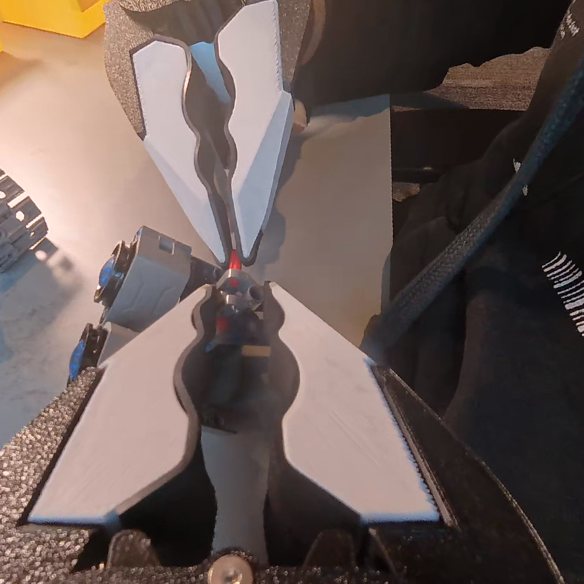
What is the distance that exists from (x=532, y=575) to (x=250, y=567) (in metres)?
0.04

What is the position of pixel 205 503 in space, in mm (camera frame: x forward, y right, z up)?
(150, -37, -88)

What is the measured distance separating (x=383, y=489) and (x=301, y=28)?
163 mm

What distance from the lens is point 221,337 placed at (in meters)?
0.14

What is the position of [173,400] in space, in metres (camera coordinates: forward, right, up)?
(0.081, -0.027, -0.024)

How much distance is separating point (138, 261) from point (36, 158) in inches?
8.71

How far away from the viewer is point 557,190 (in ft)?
0.53

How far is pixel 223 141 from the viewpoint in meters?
0.20

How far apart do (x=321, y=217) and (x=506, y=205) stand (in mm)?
113

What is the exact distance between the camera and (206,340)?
0.12 meters

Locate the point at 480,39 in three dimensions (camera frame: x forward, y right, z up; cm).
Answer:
(32.1, 12.9, 17.7)

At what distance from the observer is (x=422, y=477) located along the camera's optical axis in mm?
71

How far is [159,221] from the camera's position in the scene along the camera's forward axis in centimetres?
24.6

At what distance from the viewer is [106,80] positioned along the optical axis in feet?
1.12

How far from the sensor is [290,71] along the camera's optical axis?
157mm

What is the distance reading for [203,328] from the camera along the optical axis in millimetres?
113

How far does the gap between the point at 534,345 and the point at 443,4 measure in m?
0.26
